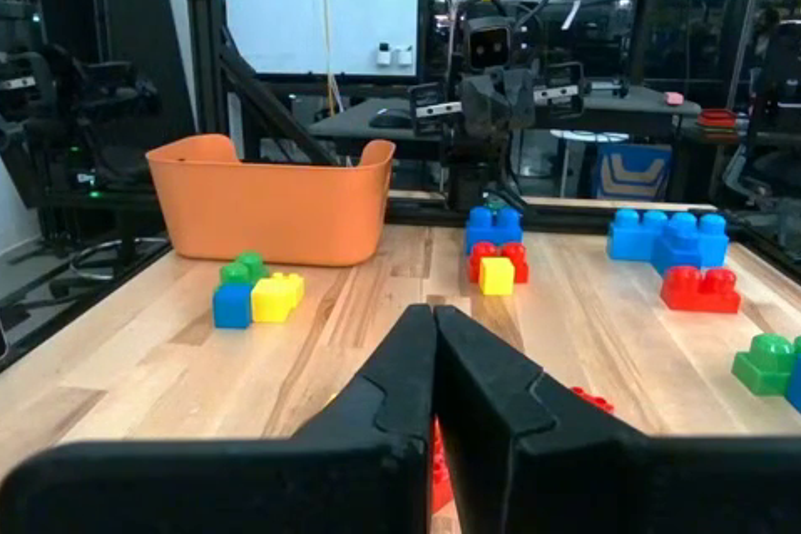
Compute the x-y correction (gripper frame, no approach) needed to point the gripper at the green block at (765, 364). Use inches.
10.7 inches right, then 7.0 inches down
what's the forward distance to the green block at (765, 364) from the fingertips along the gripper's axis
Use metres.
~0.247 metres
